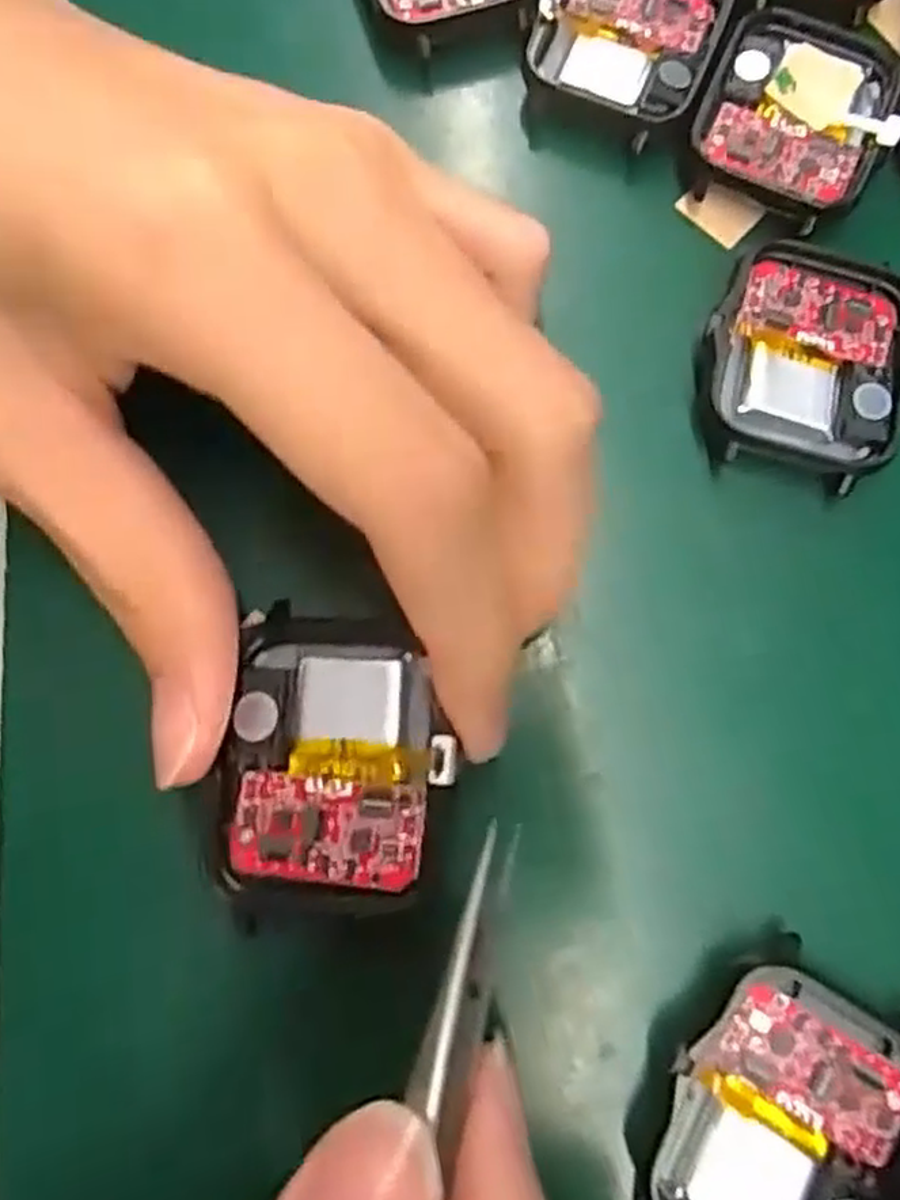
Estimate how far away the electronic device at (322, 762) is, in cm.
14.2
